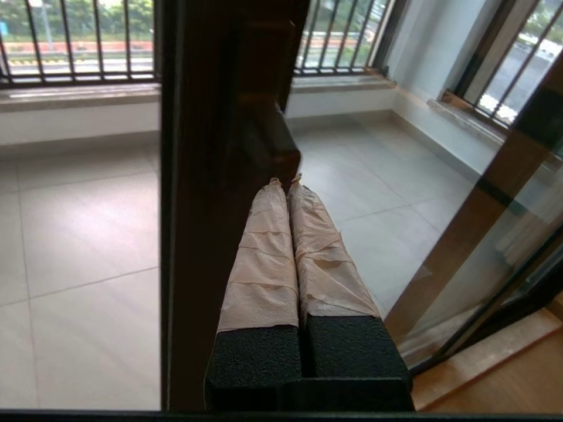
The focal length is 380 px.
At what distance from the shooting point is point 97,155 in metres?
1.85

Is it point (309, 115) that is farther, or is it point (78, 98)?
point (309, 115)

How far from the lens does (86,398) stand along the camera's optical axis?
1063 mm

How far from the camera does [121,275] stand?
1420mm

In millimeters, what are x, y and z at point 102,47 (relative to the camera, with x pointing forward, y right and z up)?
(1707, -823, 749)

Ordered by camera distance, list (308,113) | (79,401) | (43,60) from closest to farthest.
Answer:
(79,401)
(43,60)
(308,113)

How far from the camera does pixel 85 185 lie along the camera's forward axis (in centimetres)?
170.7

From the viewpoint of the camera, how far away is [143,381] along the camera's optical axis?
1.14 m

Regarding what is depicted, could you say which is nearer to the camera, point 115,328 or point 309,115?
point 115,328

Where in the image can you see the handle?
[274, 137]

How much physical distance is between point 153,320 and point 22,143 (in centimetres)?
105.5

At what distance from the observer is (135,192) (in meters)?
1.77

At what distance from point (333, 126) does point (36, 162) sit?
5.813 ft

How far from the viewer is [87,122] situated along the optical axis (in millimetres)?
1743

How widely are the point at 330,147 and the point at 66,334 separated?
177.7 centimetres

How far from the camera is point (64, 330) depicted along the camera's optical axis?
3.926 ft

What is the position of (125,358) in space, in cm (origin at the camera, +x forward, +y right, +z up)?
(117.8, -49.8, -46.8)

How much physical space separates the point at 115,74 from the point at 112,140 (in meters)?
0.32
